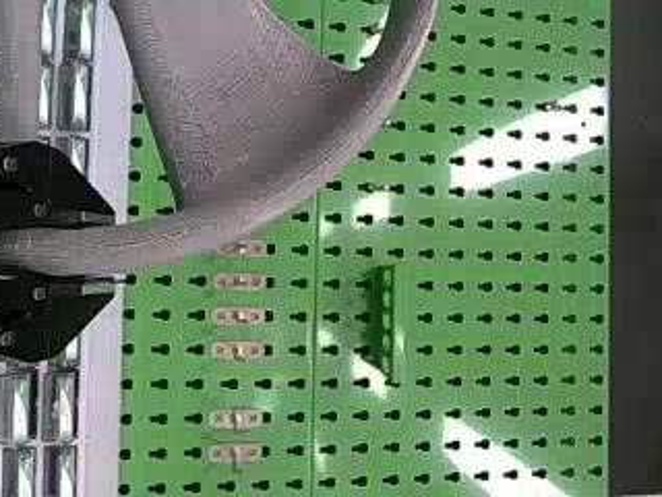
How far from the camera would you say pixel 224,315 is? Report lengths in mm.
614 mm or so.

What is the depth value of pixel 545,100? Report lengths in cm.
Around 73.5 cm.

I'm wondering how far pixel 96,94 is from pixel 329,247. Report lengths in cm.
Around 35.6 cm, point to point.

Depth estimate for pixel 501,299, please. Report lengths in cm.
Roughly 70.5 cm.

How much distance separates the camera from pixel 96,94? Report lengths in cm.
Pixel 96,94 sits about 46.5 cm away.

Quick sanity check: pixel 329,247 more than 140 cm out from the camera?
No.

